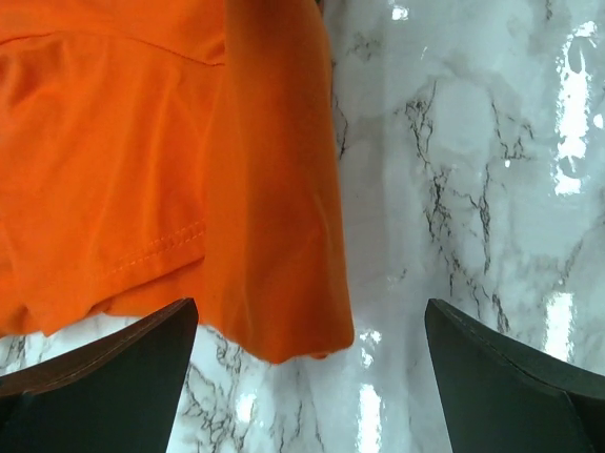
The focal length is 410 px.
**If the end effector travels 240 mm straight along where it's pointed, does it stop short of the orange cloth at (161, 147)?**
no

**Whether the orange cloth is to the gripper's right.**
no

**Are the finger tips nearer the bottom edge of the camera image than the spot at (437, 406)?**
no

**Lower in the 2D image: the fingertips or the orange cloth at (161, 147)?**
the fingertips

